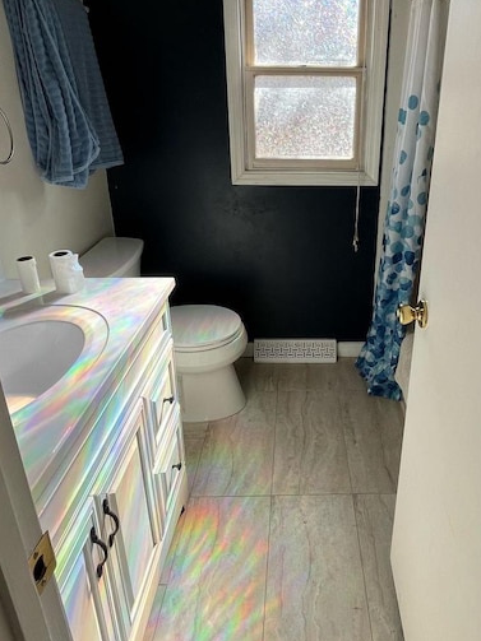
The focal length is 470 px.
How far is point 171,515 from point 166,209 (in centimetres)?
132

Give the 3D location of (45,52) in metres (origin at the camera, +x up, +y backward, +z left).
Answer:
(0.87, -1.51, 0.62)

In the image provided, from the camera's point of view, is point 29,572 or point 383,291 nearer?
point 29,572

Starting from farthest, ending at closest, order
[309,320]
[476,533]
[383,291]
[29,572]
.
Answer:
[309,320]
[383,291]
[476,533]
[29,572]

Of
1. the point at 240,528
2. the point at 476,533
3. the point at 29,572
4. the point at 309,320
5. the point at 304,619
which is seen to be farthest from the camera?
the point at 309,320

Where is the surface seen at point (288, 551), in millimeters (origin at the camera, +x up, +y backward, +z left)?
(-741, -1663, -175)

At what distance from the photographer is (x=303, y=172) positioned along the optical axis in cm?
212

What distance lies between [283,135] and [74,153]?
93cm

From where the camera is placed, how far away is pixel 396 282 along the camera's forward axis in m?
2.03

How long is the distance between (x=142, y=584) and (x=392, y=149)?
1.86 meters

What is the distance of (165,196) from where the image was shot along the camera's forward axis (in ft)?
7.39

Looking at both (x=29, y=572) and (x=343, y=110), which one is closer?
(x=29, y=572)

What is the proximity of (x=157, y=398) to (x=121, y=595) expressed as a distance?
46 cm

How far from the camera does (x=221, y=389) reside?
7.13ft

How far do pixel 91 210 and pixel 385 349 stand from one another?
58.6 inches

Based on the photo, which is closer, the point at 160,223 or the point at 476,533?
the point at 476,533

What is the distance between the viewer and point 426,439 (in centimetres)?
104

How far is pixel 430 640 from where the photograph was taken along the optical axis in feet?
3.54

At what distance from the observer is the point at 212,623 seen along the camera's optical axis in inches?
59.6

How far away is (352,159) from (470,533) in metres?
1.71

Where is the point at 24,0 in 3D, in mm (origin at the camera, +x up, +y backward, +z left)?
(994, -1426, 660)

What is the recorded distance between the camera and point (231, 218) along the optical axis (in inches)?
89.1

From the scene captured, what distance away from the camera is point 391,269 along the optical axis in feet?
6.59
